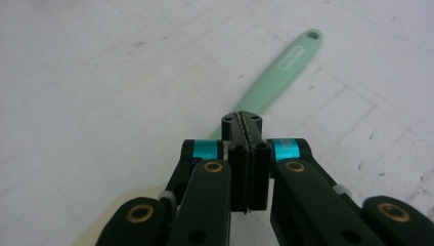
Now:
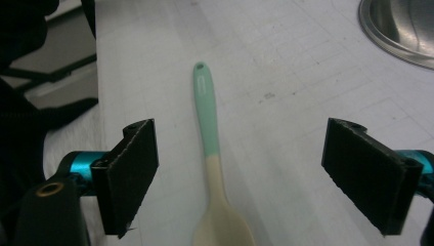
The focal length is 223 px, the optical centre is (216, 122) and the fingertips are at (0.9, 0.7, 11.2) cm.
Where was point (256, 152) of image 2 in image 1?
[127, 106]
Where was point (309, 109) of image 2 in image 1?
[183, 49]
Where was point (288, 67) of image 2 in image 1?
[158, 12]
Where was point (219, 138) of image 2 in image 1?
[82, 102]
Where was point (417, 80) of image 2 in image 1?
[279, 5]
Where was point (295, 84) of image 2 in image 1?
[166, 27]
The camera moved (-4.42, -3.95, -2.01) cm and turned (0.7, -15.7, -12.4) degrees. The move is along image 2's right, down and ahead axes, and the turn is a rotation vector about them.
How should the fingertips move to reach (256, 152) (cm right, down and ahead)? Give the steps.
Same point in image 1: (127, 106)
Lens distortion: small
Corrected for the turn = (127, 106) rotated by (-0.7, 15.7, 12.4) degrees = (197, 98)
Parallax in x = 197 - 256 = -59 px
Pixels from centre = 197 - 216 = -19 px
Depth = (focal length · move right - pixels from centre · move ahead) / parallax = (223 · (-4.42) - (-19) · (-2.01)) / (-59) = (-985.66 - 38.19) / (-59) = -1023.85 / (-59) = 17.4 cm
Right of the camera = (x - centre x) · depth / focal length = (256 - 216) · 17.4 / 223 = 3.1 cm
Down from the camera = (y - centre y) · depth / focal length = (152 - 122) · 17.4 / 223 = 2.3 cm
Offset = (right, down, depth) - fingertips = (3.1, 2.3, 17.4) - (0.9, 0.7, 11.2) = (2.2, 1.6, 6.2) cm
Between the fingers? no
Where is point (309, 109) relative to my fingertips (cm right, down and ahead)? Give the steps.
Same point in image 1: (183, 49)
Lens distortion: small
Corrected for the turn = (183, 49) rotated by (-0.7, 15.7, 12.4) degrees = (260, 53)
Parallax in y = 53 - 109 = -56 px
Pixels from centre = 53 - 122 = -69 px
Depth = (focal length · move down - pixels from centre · move ahead) / parallax = (223 · (-3.95) - (-69) · (-2.01)) / (-56) = (-880.85 - 138.69) / (-56) = -1019.54 / (-56) = 18.2 cm
Right of the camera = (x - centre x) · depth / focal length = (309 - 216) · 18.2 / 223 = 7.6 cm
Down from the camera = (y - centre y) · depth / focal length = (109 - 122) · 18.2 / 223 = -1.1 cm
Offset = (right, down, depth) - fingertips = (7.6, -1.1, 18.2) - (0.9, 0.7, 11.2) = (6.7, -1.8, 7.0) cm
Between the fingers? no
